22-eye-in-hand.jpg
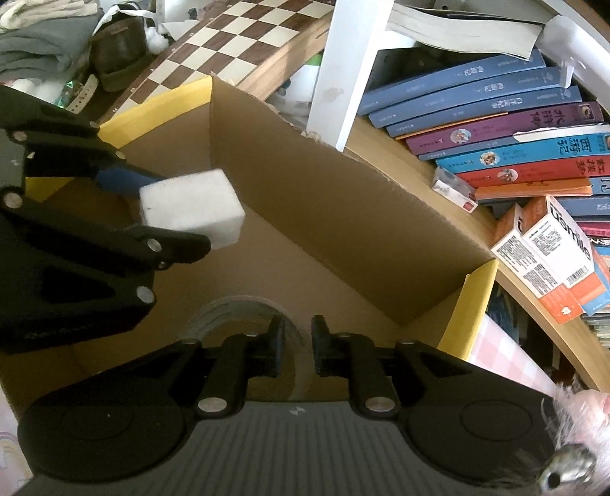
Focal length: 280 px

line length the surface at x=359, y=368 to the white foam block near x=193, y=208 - 10.9 cm
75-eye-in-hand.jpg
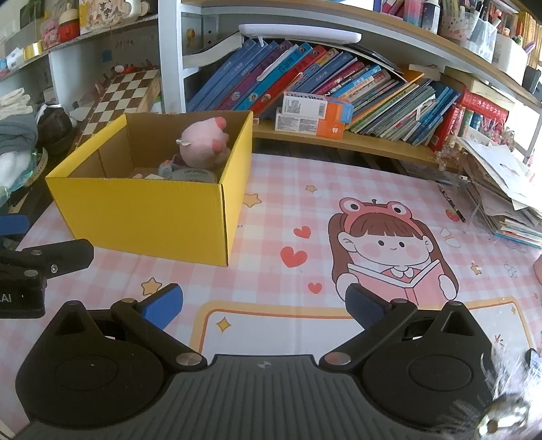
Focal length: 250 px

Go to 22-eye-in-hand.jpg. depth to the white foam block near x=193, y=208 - 13.7 cm
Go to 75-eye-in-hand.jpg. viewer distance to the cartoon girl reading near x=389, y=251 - 32.9 cm
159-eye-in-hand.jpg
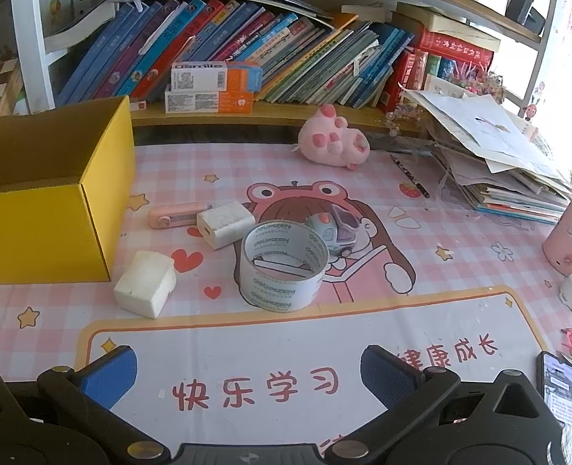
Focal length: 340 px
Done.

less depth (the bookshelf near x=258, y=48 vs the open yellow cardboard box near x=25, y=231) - the open yellow cardboard box
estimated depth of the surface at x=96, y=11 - 39.6 cm
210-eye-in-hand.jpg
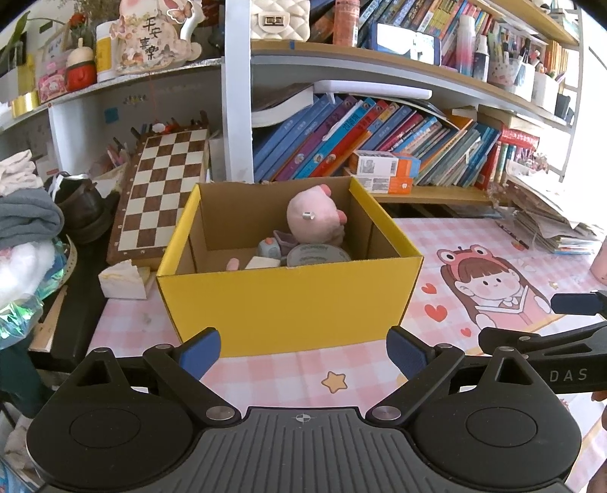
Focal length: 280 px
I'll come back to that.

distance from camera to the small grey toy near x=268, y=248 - 38.7 cm
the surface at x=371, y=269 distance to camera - 24.3 cm
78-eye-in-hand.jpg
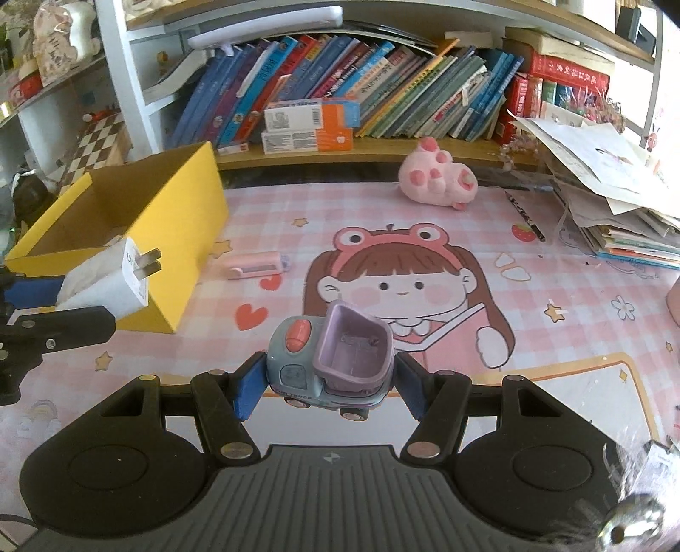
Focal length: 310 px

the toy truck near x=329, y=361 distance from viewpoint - 11.7 cm
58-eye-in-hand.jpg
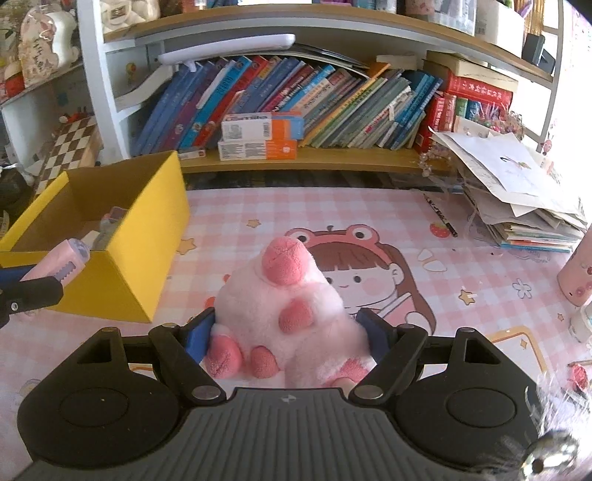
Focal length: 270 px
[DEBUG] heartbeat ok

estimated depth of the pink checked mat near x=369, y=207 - 45.0 cm
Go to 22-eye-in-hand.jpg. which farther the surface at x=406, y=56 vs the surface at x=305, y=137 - the surface at x=406, y=56
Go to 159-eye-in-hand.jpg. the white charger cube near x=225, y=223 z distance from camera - 36.2 cm
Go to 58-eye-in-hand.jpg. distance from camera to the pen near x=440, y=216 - 43.1 cm
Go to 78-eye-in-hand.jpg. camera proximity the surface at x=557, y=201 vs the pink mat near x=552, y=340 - the pink mat near x=552, y=340
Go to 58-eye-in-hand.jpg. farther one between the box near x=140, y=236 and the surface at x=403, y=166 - the surface at x=403, y=166
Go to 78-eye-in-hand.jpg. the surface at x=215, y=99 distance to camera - 46.4 cm
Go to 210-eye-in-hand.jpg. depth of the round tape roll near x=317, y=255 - 38.7 cm
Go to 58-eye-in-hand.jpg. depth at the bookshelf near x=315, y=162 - 49.1 cm
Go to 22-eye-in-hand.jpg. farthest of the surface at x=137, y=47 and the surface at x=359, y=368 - the surface at x=137, y=47
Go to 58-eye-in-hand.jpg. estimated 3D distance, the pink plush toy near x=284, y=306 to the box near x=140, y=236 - 22.4 cm
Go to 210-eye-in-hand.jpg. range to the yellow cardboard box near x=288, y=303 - 25.0 cm
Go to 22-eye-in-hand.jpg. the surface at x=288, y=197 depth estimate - 21.5 cm
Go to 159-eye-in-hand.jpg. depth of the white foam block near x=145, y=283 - 28.2 cm
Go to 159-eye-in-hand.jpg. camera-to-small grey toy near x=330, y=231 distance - 36.6 cm
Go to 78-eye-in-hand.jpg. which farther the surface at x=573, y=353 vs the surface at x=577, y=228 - the surface at x=577, y=228
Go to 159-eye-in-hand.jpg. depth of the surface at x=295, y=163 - 52.9 cm
